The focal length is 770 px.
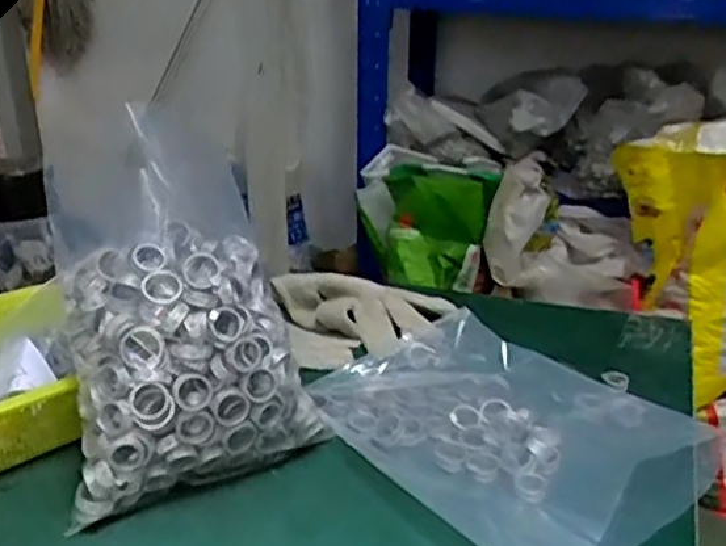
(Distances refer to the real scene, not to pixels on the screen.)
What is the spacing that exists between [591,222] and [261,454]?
4.523 feet

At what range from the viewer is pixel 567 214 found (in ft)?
5.862

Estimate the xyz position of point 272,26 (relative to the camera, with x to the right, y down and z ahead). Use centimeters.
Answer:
(-9.0, -24.6, 77.4)

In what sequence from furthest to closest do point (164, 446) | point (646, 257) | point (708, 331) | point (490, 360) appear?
point (646, 257) → point (708, 331) → point (490, 360) → point (164, 446)

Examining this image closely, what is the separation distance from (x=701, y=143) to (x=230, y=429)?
1.406m

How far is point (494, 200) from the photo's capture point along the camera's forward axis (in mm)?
1761

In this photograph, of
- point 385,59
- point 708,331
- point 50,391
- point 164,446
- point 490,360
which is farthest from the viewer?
point 385,59

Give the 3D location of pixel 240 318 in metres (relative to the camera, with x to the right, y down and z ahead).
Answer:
(-0.087, 0.032, 0.548)

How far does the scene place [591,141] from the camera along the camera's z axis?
2.032 metres

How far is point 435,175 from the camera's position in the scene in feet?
6.125

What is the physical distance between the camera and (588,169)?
2.006 m

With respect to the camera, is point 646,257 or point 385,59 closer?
point 646,257

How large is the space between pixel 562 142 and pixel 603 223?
1.312 feet

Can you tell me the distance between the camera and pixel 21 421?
1.918 feet

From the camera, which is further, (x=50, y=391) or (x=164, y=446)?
(x=50, y=391)

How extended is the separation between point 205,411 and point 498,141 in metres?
1.749

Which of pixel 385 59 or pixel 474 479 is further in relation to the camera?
pixel 385 59

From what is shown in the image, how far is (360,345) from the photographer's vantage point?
76.9 centimetres

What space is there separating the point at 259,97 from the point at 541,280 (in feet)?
3.273

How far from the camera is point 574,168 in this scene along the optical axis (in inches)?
80.86

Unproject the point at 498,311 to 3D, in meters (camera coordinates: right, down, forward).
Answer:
(0.150, 0.043, 0.849)

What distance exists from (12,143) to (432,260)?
110.1 cm

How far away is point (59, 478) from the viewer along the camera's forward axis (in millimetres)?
588
